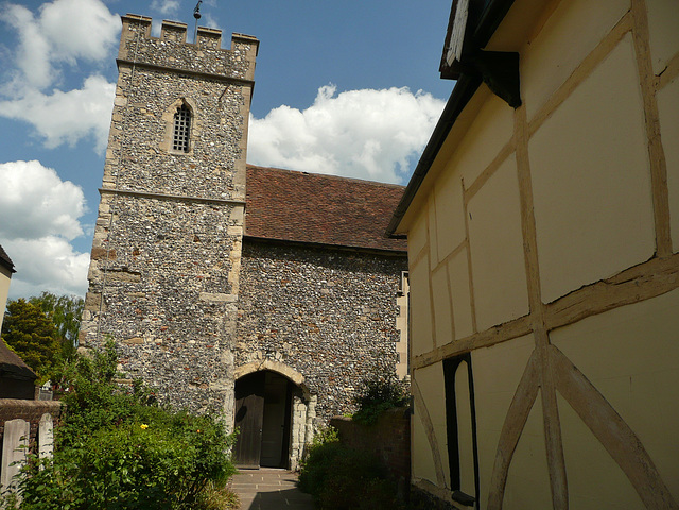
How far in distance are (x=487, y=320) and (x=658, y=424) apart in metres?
2.10

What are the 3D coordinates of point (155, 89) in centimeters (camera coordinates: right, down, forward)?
(-449, -402, 1200)

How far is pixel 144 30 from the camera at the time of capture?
483 inches

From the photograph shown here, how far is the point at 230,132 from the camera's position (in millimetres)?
12195

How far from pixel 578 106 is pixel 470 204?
74.6 inches

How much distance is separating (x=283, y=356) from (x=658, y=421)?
32.7 feet

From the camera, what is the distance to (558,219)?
10.2 ft

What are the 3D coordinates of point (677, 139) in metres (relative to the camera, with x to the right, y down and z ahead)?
(1.48, -0.51, 2.16)

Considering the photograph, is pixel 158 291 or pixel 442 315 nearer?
pixel 442 315

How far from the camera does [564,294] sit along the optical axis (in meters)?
3.04

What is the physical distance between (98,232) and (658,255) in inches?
427

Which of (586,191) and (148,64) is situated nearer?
(586,191)

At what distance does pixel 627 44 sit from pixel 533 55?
1137 mm

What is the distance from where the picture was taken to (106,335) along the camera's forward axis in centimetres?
1015

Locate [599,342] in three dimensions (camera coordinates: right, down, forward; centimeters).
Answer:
(141, 47, 267)

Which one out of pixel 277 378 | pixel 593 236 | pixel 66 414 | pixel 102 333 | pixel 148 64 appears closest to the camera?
pixel 593 236

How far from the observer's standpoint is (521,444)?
3568 mm

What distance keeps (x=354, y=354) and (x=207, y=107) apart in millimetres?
7094

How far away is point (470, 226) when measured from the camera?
15.6 feet

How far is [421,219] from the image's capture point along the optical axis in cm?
680

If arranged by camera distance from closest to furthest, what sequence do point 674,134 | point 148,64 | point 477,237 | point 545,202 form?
point 674,134 → point 545,202 → point 477,237 → point 148,64

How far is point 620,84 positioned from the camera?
2.59 meters
